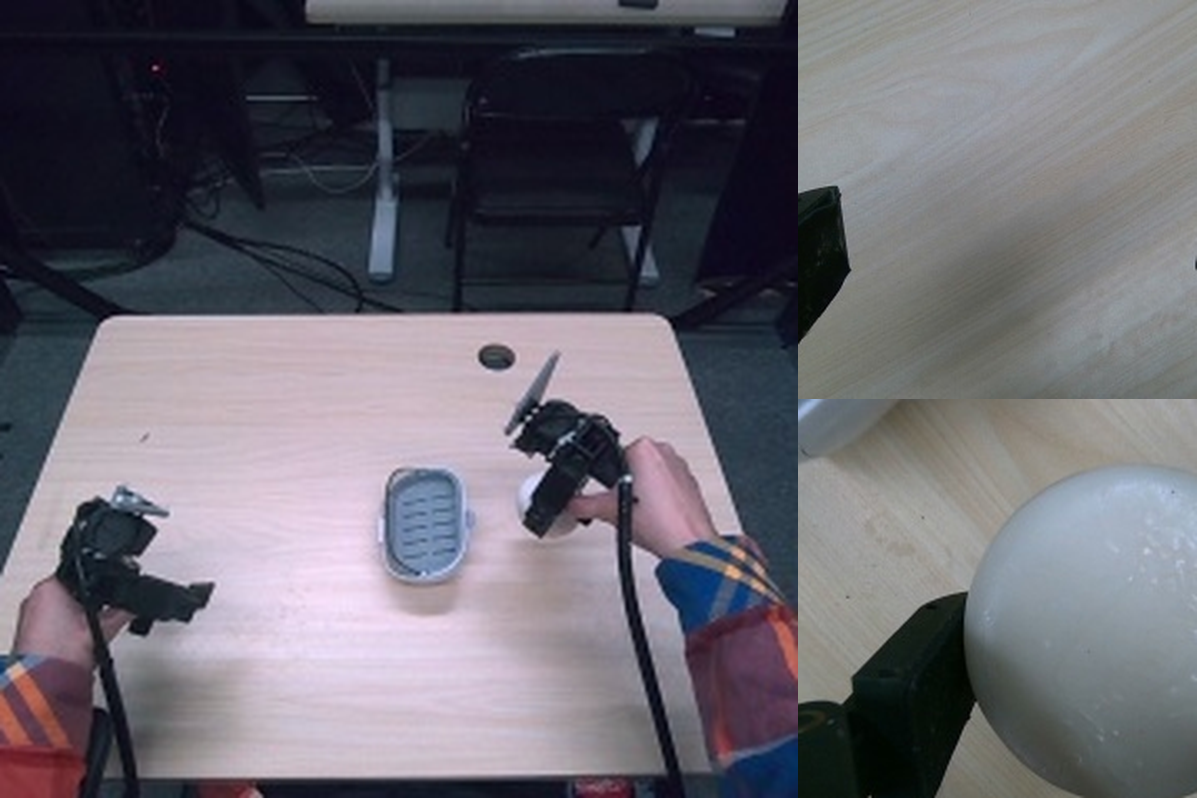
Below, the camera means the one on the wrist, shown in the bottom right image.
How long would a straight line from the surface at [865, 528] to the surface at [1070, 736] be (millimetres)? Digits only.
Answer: 132
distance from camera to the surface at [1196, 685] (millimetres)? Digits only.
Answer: 68
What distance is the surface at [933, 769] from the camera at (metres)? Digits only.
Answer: 0.076
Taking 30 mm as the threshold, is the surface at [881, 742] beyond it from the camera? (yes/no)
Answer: yes
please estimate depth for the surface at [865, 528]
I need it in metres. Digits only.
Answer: 0.182
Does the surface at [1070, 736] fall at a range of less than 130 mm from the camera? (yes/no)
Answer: yes
